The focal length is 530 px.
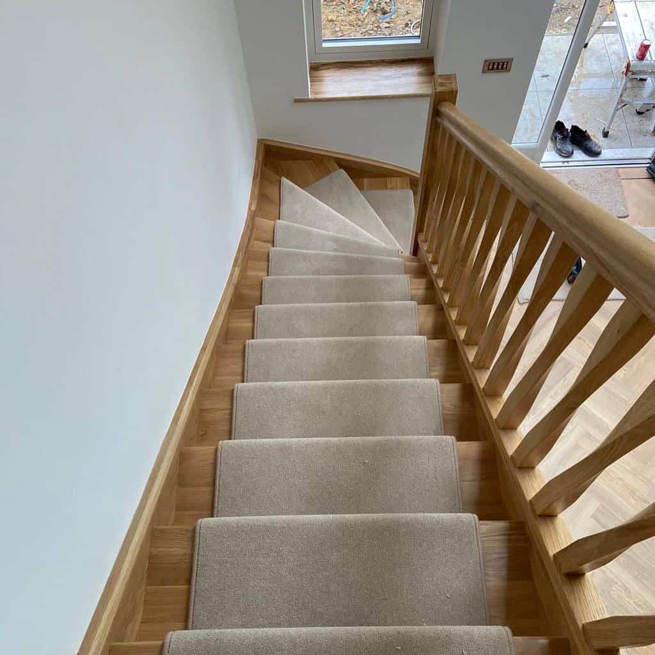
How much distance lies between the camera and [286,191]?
364 centimetres

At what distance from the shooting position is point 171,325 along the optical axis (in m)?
1.59

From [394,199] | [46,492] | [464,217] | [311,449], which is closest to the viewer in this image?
[46,492]

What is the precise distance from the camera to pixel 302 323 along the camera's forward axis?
7.25ft

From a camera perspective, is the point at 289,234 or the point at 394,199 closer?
the point at 289,234

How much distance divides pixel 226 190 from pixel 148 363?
4.38 feet

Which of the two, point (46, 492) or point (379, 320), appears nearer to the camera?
point (46, 492)

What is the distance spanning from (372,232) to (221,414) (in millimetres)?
2272

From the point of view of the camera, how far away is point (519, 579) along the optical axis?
47.6 inches

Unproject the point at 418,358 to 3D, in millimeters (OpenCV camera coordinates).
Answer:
(327, 112, 1919)

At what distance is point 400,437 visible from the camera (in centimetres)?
150

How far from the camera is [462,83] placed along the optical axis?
3457 mm

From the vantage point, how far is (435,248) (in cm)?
233

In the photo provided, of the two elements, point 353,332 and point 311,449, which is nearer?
point 311,449

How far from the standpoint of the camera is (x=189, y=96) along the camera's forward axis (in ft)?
6.07

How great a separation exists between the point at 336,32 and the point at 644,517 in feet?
11.9

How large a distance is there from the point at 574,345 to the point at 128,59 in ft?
9.56

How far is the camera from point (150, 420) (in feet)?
4.71

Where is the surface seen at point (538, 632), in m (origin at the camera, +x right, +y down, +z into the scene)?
(0.46, 0.66, 1.15)

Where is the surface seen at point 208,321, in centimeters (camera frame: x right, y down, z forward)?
(-46, -2, 204)

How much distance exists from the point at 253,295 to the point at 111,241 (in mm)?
1390

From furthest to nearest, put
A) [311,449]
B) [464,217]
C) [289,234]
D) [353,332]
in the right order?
[289,234], [353,332], [464,217], [311,449]

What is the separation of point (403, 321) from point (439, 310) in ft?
0.54
